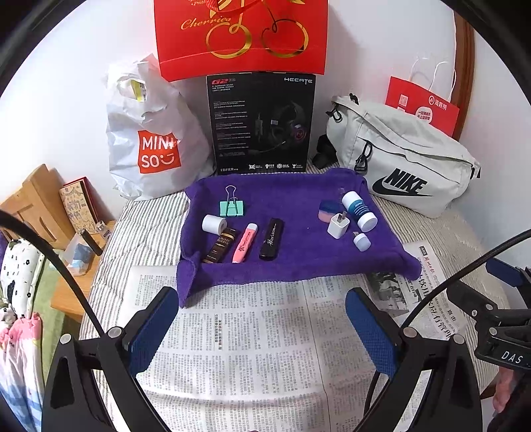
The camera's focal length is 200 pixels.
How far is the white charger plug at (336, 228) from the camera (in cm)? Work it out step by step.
Actual span ≈ 3.9 cm
Opposite edges: (332, 237), (343, 215)
Span in pixels = √((343 - 332)² + (237 - 215)²) = 25 px
Depth = focal length · actual span / span in pixels = 200 · 3.9 / 25 = 31.2 cm
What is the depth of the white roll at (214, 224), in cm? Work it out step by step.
Actual span ≈ 3.9 cm
Opposite edges: (202, 221), (225, 228)
Span in pixels = √((225 - 202)² + (228 - 221)²) = 24 px
Depth = focal length · actual span / span in pixels = 200 · 3.9 / 24 = 32.5 cm
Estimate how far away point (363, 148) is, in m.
0.345
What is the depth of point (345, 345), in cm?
21.1
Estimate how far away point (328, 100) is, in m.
0.416
